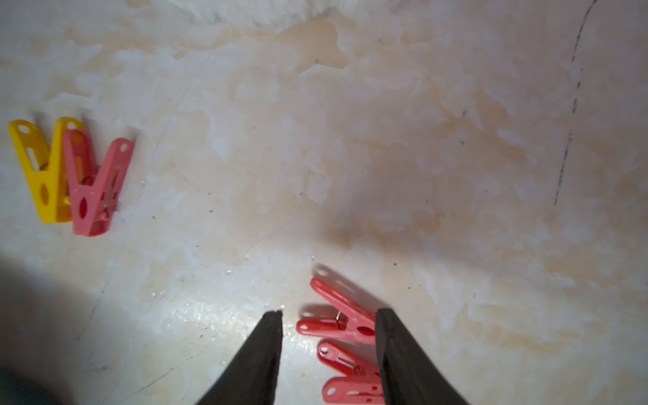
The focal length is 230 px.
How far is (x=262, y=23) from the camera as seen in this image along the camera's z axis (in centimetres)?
13.3

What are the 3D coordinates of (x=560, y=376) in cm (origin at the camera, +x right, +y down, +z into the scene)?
(15.9, 11.2, 15.3)

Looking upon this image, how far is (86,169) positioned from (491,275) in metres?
0.25

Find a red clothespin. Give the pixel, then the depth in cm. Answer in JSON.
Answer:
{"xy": [70, 176], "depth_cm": 12.4}

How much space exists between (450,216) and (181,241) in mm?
170

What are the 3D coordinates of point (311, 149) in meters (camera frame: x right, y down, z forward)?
(-0.008, -0.029, 0.140)

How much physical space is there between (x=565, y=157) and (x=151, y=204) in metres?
0.26

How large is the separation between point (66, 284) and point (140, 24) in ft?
0.50

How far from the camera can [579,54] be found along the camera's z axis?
14.2 cm

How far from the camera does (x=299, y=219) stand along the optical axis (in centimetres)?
14.2

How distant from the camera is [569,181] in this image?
0.15 m

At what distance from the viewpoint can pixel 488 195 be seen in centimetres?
14.5

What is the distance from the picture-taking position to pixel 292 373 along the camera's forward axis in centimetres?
14.7

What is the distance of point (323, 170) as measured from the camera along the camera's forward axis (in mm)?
141

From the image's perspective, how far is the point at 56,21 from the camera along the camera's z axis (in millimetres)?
131
